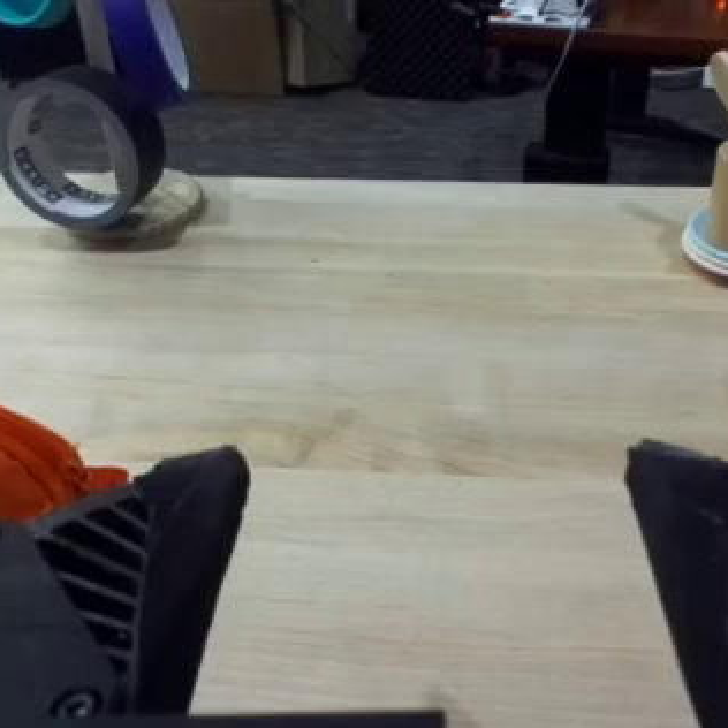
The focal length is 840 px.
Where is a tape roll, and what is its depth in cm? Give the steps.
Location: (81, 208)
Edges: (5, 147), (164, 147)
Size in pixels = 164 − 5 = 159 px
True size ≈ 9.8 cm
Depth = focal length × true size ÷ size in pixels = 840 × 9.8 ÷ 159 = 51.8 cm
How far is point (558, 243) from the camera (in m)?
0.570
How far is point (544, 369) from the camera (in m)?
0.465
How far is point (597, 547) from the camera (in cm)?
36.8
